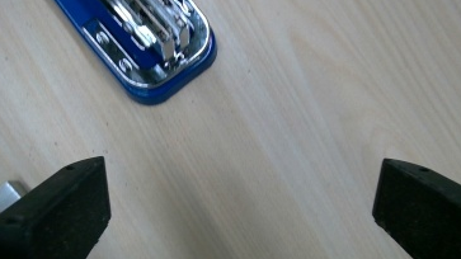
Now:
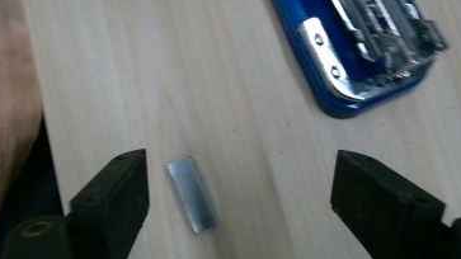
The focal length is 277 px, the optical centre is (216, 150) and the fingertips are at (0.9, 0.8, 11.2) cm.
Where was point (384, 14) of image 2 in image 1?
[141, 7]
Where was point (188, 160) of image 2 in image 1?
[6, 186]
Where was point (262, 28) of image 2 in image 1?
[59, 38]
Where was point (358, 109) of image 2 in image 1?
[164, 93]
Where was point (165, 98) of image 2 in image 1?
out of view
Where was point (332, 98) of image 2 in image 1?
[134, 90]
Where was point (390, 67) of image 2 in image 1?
[163, 52]
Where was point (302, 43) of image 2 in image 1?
[95, 45]
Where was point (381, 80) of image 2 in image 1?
[164, 64]
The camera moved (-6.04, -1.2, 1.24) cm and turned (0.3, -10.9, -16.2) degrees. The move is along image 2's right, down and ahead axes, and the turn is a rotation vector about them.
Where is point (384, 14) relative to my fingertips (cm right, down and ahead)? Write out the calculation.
Match in image 1: (141, 7)
Lens distortion: small
Without the rotation = (141, 7) rotated by (-0.3, 10.9, 16.2) degrees = (236, 4)
Parallax in x = 236 - 384 = -148 px
Pixels from centre = 236 - 216 = 20 px
Depth = (focal length · move right - pixels from centre · move ahead) / parallax = (277 · (-6.04) - 20 · 1.24) / (-148) = (-1673.08 - 24.8) / (-148) = -1697.88 / (-148) = 11.5 cm
Right of the camera = (x - centre x) · depth / focal length = (384 - 216) · 11.5 / 277 = 7.0 cm
Down from the camera = (y - centre y) · depth / focal length = (14 - 150) · 11.5 / 277 = -5.6 cm
Offset = (right, down, depth) - fingertips = (7.0, -5.6, 11.5) - (0.9, 0.8, 11.2) = (6.1, -6.4, 0.3) cm
Would closing now pinch that exact spot? no
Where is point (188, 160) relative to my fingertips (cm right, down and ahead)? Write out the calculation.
Match in image 1: (6, 186)
Lens distortion: small
Without the rotation = (6, 186) rotated by (-0.3, 10.9, 16.2) degrees = (77, 137)
Parallax in x = 77 - 188 = -111 px
Pixels from centre = 77 - 216 = -139 px
Depth = (focal length · move right - pixels from centre · move ahead) / parallax = (277 · (-6.04) - (-139) · 1.24) / (-111) = (-1673.08 - (-172.36)) / (-111) = -1500.72 / (-111) = 13.5 cm
Right of the camera = (x - centre x) · depth / focal length = (188 - 216) · 13.5 / 277 = -1.4 cm
Down from the camera = (y - centre y) · depth / focal length = (160 - 150) · 13.5 / 277 = 0.5 cm
Offset = (right, down, depth) - fingertips = (-1.4, 0.5, 13.5) - (0.9, 0.8, 11.2) = (-2.3, -0.3, 2.3) cm
Would closing now pinch that exact spot? no
